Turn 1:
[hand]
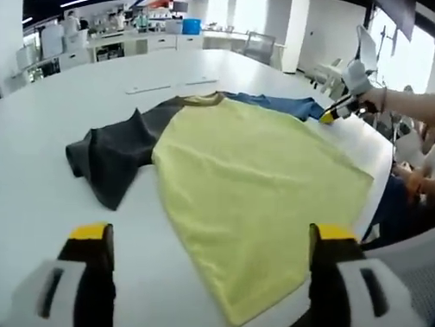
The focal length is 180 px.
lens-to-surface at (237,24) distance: 469 centimetres
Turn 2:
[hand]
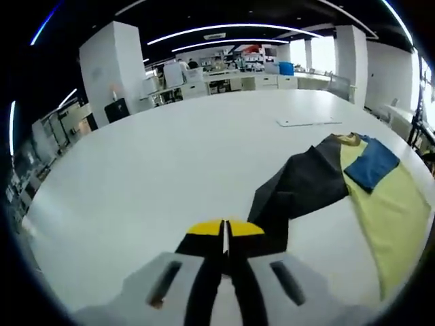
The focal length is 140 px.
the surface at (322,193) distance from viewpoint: 20 centimetres
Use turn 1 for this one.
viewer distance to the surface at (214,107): 41 centimetres
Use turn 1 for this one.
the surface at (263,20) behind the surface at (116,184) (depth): 387 centimetres
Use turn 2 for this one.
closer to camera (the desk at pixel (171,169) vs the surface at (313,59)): the desk at pixel (171,169)
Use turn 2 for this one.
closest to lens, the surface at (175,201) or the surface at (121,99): the surface at (175,201)
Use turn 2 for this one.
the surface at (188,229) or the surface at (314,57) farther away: the surface at (314,57)
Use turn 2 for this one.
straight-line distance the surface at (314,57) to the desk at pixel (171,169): 624 centimetres
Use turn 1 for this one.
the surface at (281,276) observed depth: 16 centimetres
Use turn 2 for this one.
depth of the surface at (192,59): 496 centimetres
